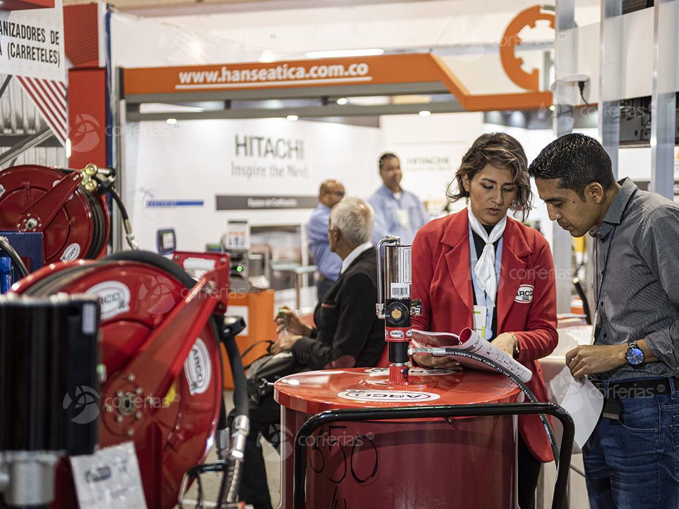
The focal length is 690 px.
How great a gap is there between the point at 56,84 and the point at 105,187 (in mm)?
1435

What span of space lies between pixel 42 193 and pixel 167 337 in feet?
5.75

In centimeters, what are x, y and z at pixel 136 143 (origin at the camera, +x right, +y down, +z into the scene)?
(-198, -108, 675)

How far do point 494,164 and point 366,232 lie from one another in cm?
98

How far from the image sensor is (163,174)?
715 centimetres

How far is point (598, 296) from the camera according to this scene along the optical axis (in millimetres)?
2108

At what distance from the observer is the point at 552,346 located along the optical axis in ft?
7.40

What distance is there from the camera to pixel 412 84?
523 cm

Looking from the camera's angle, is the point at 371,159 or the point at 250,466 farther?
the point at 371,159

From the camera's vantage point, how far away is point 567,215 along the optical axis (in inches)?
80.5

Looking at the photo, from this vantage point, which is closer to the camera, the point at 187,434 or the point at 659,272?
the point at 187,434

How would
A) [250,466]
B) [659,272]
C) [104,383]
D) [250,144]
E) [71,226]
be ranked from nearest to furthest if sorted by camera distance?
[104,383], [659,272], [71,226], [250,466], [250,144]

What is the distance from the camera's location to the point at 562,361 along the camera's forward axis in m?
2.91

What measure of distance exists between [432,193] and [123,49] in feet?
15.4

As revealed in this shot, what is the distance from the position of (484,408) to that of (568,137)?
0.86 m

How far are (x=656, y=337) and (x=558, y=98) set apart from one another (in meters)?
2.26

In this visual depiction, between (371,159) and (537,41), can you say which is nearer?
(537,41)

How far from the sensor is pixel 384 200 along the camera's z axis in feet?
22.5

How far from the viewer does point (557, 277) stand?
3983mm

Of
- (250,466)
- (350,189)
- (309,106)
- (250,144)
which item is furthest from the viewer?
(350,189)

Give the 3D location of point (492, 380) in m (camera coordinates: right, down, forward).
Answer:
(0.46, 0.38, 2.07)

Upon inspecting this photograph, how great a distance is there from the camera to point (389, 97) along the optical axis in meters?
11.1

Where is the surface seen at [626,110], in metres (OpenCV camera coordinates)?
(1.42, -0.71, 3.37)
